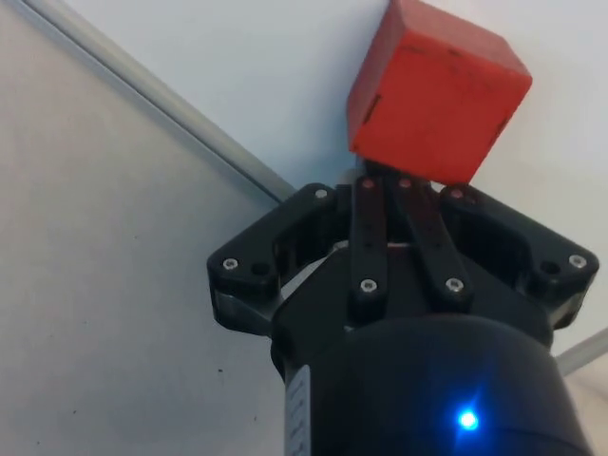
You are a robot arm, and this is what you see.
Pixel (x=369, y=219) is 11.2 centimeters above the tabletop.
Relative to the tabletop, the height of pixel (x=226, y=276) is 13.4 centimeters.
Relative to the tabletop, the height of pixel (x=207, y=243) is 0.0 centimeters.
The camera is 25.7 centimeters above the tabletop.
